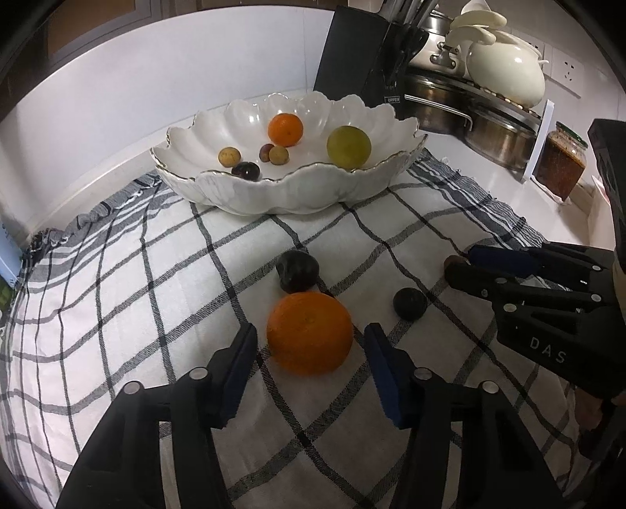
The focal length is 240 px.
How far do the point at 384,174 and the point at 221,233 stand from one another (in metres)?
0.14

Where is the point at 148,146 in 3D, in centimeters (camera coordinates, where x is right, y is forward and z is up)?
(-24.5, 27.1, 18.2)

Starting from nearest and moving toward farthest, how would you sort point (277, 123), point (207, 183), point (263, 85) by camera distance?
1. point (207, 183)
2. point (277, 123)
3. point (263, 85)

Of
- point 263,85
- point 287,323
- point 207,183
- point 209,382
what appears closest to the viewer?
point 209,382

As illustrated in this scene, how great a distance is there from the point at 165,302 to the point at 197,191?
86 millimetres

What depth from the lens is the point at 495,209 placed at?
219 millimetres

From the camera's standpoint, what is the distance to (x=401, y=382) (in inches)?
2.79

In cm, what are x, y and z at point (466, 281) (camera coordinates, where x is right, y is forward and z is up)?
(10.2, 13.3, -1.0)

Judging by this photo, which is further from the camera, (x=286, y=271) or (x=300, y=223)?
(x=300, y=223)

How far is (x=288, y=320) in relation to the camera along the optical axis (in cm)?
11.1

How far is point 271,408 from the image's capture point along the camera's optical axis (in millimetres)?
112

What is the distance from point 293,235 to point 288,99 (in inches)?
10.20

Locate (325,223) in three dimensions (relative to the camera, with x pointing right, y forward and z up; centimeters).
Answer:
(1.3, 20.2, 3.6)

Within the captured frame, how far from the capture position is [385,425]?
103mm

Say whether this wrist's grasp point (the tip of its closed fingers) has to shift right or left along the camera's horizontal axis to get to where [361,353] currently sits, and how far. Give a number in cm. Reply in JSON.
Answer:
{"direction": "right", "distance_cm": 3.0}

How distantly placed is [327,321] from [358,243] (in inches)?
3.65

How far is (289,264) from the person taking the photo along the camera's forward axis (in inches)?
5.86

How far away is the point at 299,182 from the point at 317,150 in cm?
17.4

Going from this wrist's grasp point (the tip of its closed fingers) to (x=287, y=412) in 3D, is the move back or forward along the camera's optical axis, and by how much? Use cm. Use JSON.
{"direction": "back", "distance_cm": 2.0}

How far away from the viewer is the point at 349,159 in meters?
0.23

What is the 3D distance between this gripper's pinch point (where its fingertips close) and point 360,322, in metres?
0.03

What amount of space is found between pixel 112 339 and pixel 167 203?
166 mm

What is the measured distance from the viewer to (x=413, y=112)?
14.63 inches

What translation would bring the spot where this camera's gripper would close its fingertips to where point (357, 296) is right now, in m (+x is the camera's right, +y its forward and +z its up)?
(0.032, 0.025, 0.015)

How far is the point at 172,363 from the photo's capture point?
126 mm

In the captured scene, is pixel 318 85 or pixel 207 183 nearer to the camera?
pixel 207 183
